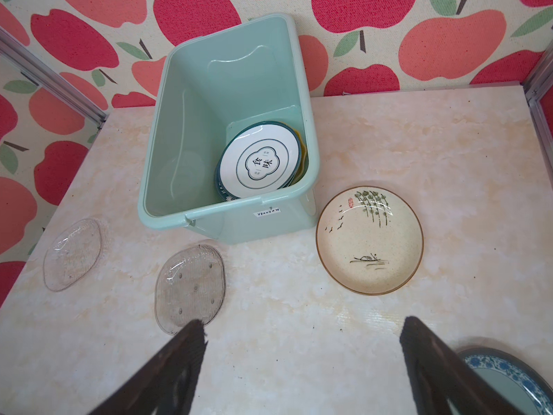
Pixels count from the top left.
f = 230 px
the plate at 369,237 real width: 0.18 m
